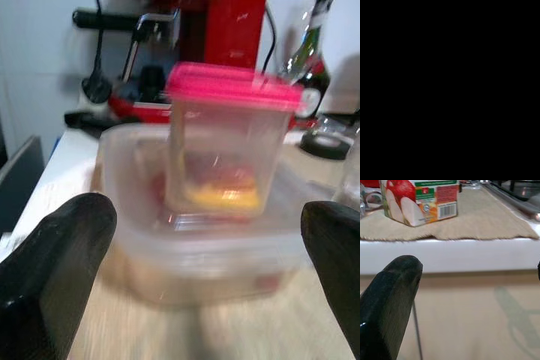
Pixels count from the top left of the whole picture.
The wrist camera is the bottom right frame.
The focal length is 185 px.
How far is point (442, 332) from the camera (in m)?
0.251
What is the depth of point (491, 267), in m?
0.187
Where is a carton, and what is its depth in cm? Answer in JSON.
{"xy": [419, 185], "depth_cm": 18.5}
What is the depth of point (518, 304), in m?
0.236
